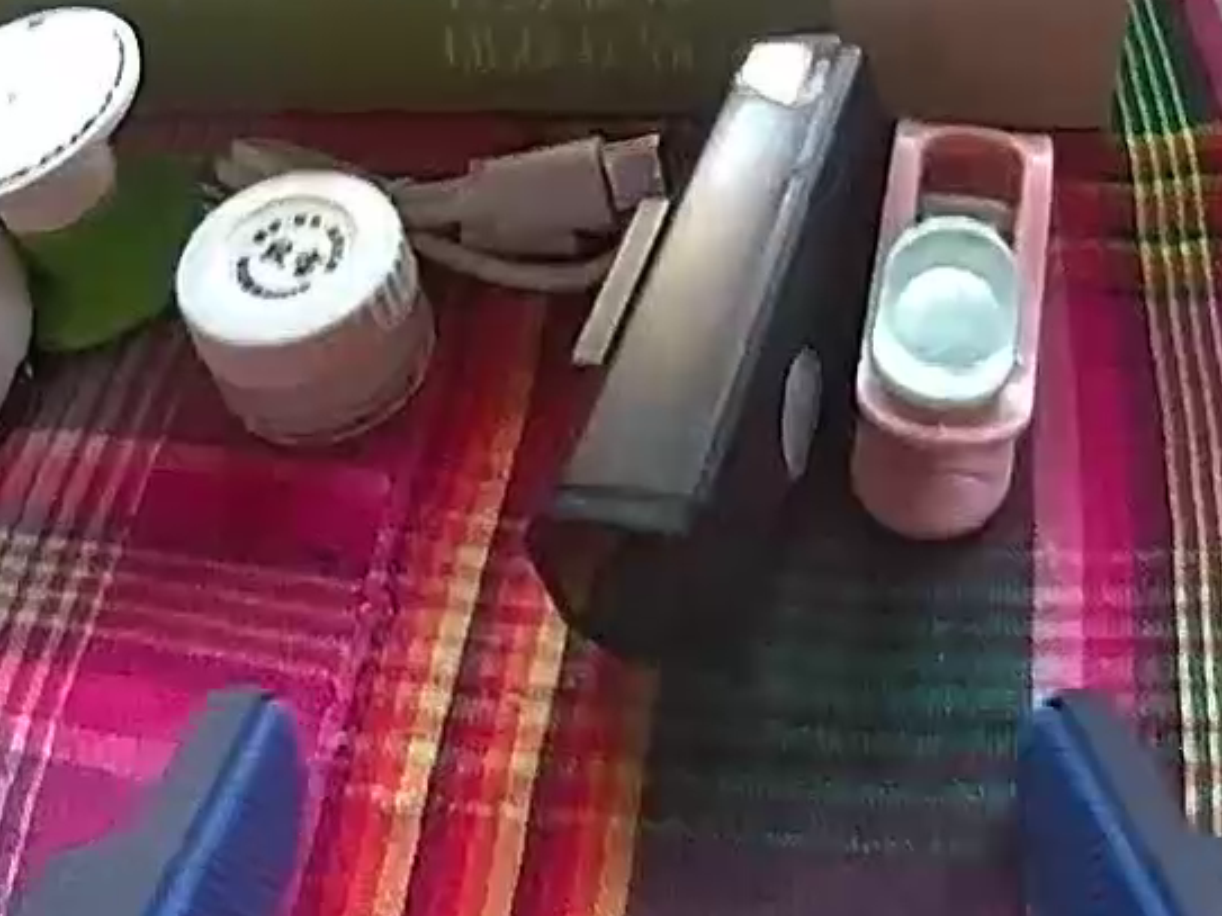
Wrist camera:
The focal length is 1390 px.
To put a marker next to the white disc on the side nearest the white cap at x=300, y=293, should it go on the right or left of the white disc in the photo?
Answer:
right
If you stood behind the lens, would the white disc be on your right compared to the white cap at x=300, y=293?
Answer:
no
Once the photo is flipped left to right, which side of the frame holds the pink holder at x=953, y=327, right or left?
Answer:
left
